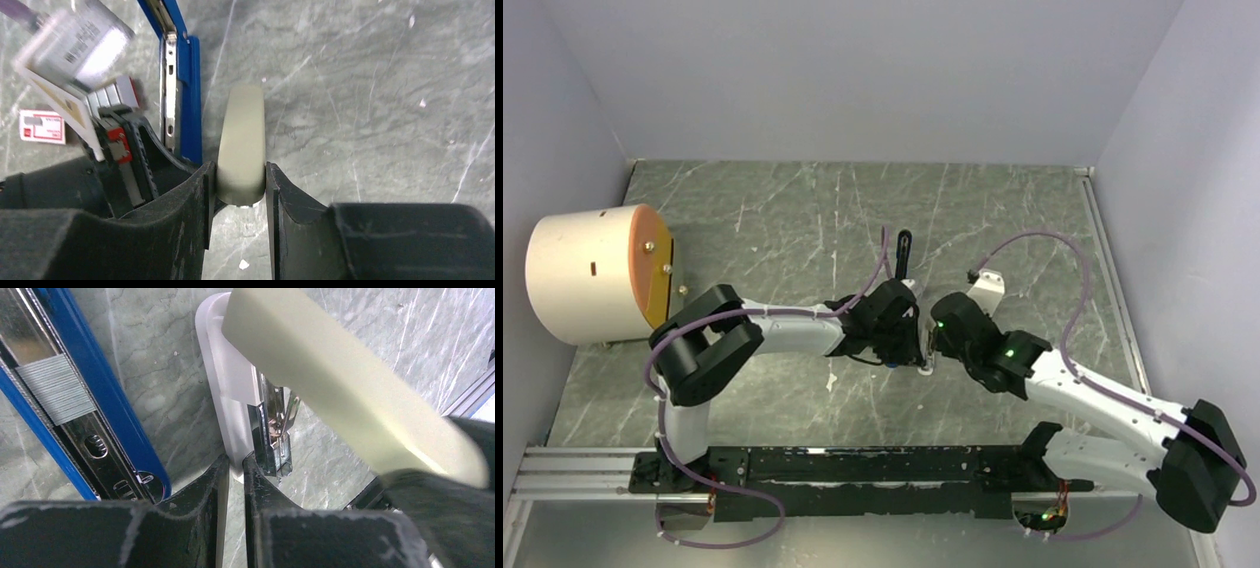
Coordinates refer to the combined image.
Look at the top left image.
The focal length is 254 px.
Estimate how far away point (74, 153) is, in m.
0.298
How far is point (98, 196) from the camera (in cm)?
13.9
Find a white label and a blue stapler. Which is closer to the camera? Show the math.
White label: pixel (42, 127), depth: about 28.8 cm
Blue stapler: pixel (189, 87), depth: about 24.5 cm
Compare the depths: 24.5 < 28.8
Closer: blue stapler
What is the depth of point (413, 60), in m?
0.205
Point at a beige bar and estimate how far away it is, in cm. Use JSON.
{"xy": [240, 140], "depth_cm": 15.6}
